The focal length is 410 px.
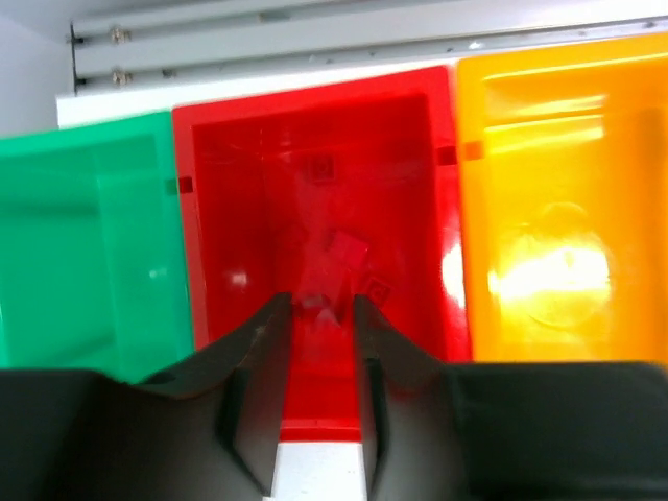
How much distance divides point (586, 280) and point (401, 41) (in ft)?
0.578

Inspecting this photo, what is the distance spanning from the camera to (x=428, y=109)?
15.7cm

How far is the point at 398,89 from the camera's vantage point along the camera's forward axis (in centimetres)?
15.8

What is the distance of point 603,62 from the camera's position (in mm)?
144

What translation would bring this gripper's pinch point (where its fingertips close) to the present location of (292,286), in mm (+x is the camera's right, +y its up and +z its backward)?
(-21, -2, -104)

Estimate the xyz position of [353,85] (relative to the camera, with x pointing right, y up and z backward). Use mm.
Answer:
(7, 69, -164)

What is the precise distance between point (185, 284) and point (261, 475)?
11.1 cm

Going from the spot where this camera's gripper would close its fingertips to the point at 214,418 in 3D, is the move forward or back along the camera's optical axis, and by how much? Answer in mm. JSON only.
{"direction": "back", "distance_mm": 90}

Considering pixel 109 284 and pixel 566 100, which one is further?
pixel 109 284

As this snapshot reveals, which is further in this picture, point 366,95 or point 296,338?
point 296,338

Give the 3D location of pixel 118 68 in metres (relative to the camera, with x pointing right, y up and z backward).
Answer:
(-0.157, 0.135, -0.290)

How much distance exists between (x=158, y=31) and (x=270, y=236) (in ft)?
0.568

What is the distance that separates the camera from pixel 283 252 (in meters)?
0.253

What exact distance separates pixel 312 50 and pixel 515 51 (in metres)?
0.150

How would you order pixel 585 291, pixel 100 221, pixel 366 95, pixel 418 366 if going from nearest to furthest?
pixel 418 366 < pixel 366 95 < pixel 585 291 < pixel 100 221

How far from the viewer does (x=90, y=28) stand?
0.294 metres

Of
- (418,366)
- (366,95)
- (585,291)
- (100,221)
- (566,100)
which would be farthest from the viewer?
(100,221)

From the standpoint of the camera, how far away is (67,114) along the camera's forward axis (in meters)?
0.287

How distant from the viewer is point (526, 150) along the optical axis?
0.220m

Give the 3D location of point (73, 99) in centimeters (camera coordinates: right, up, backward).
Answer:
(-18.9, 11.2, -28.9)

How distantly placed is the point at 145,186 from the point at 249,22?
0.130 meters

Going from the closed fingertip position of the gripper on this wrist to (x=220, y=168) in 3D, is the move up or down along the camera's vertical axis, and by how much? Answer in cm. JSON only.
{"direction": "up", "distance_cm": 5.9}

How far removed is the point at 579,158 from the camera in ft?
0.703

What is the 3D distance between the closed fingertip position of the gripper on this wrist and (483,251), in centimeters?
6.4

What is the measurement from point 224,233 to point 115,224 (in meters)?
0.125

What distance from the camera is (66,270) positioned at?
247 millimetres

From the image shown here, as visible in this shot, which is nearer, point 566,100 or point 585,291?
point 566,100
